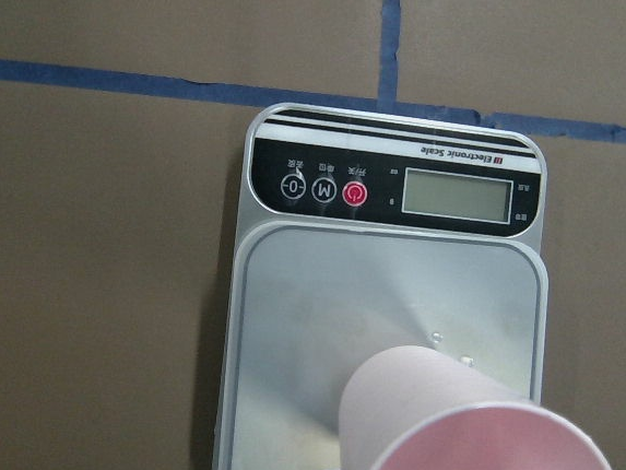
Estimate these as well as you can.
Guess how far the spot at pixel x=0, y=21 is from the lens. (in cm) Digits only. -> 23.9
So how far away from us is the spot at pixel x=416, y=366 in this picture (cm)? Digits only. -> 19.8
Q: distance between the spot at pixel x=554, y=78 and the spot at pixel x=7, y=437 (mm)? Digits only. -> 330
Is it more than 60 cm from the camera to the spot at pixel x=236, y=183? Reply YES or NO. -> NO
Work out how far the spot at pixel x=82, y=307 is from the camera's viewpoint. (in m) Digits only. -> 0.245
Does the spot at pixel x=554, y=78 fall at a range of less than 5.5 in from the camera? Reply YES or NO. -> NO
